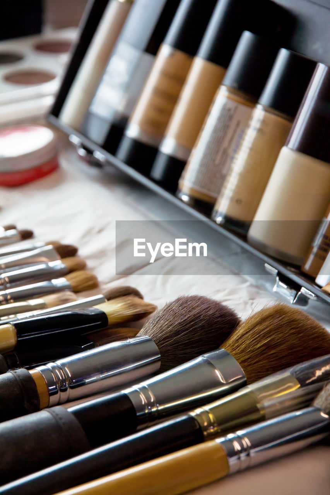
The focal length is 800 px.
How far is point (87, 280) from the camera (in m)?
0.437
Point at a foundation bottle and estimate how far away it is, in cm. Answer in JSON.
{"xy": [262, 140], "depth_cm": 43.2}
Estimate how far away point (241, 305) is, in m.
0.425
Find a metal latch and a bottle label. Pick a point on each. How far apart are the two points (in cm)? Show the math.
Metal latch: pixel (290, 288), depth ≈ 42.4 cm
Bottle label: pixel (216, 146), depth ≈ 45.6 cm
Difference in the image plane ≈ 8.8 cm
Depth difference = 45.6 − 42.4 = 3.2 cm
Total distance = √(difference in the image plane² + depth difference²) = √(8.8² + 3.2²) = 9.4 cm
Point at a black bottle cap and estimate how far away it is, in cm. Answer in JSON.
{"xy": [250, 64], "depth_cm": 43.8}
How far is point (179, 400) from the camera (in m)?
0.346
